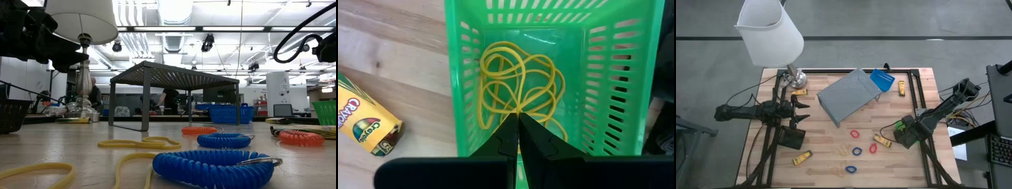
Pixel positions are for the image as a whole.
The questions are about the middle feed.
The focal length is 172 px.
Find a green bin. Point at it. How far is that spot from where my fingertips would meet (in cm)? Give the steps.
Where the fingertips would meet: at (522, 123), depth: about 10.9 cm
Green bin: at (469, 94), depth: about 11.0 cm
Forward = object depth - fingertip depth = 11.0 - 10.9 = 0.1 cm
Right of the fingertips: about -3.4 cm
Down from the fingertips: about -1.8 cm
Total distance = sqrt(forward^2 + right^2 + down^2) = sqrt(0.1^2 + (-3.4)^2 + (-1.8)^2) = 3.8 cm
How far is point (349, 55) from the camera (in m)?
0.139
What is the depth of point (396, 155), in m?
0.159
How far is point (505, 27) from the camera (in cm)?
13.6
